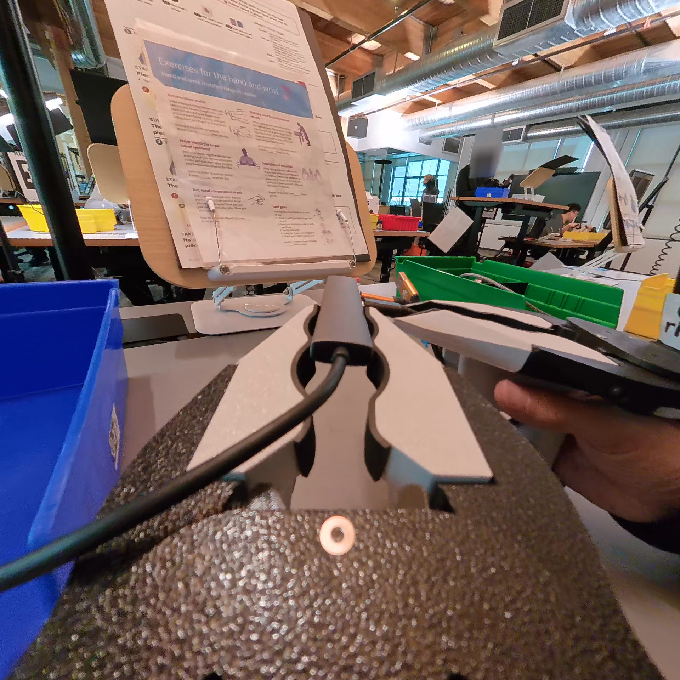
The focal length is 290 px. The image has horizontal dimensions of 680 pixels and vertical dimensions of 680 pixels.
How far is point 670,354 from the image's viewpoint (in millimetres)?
156

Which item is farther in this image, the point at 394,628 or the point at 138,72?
the point at 138,72

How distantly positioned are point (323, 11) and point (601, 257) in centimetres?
464.5

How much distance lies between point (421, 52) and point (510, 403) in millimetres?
6288

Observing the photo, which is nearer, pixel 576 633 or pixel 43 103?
pixel 576 633

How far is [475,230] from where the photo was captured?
10.662 feet

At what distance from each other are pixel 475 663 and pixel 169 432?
0.240 ft

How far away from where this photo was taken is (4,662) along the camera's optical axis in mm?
119

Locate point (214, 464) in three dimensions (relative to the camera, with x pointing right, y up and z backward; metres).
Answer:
(-0.027, -0.026, -0.061)

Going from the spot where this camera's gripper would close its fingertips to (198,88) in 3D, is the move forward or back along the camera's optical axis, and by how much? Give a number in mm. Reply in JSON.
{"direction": "forward", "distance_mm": 201}

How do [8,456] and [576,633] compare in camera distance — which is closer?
[576,633]

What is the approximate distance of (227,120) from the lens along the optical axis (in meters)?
0.370

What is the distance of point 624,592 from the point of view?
15.6 centimetres

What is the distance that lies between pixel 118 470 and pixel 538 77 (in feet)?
23.524

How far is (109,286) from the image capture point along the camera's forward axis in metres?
0.273

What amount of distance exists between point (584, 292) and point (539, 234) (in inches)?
175.77

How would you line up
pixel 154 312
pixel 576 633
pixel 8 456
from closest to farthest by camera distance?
1. pixel 576 633
2. pixel 8 456
3. pixel 154 312

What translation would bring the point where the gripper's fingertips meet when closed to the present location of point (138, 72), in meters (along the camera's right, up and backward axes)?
(-0.226, 0.285, -0.168)

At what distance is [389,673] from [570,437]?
7.26 inches

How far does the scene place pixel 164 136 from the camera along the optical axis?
0.329 meters

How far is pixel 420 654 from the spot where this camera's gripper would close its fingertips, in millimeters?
128

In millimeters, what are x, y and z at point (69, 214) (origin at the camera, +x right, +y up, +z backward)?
(-543, 251, -573)

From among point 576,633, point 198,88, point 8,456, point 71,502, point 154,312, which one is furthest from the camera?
point 154,312

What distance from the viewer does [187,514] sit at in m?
0.056

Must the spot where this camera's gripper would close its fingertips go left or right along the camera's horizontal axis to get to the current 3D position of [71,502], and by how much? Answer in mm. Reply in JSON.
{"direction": "left", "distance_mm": 84}

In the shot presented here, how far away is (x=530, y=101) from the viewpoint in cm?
493.4

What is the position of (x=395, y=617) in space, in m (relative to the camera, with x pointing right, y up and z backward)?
(0.008, -0.040, -0.041)
